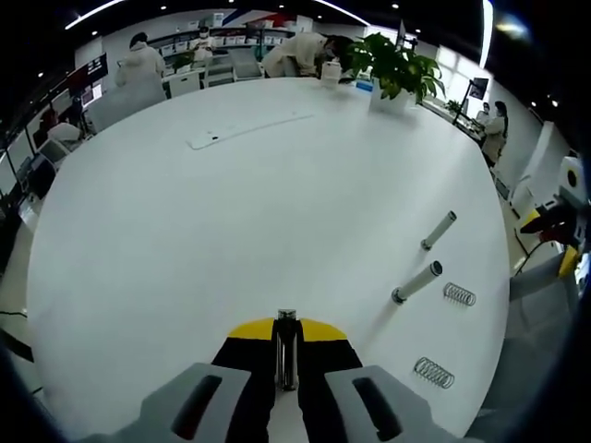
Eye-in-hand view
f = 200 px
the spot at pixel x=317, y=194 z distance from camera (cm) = 23.5
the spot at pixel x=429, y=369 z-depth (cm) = 11.0
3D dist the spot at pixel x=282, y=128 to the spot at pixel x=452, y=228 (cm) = 35.8
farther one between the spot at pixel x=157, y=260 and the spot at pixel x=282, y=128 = spot at pixel x=282, y=128
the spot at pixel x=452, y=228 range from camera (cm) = 22.6
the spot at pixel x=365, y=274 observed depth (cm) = 17.2
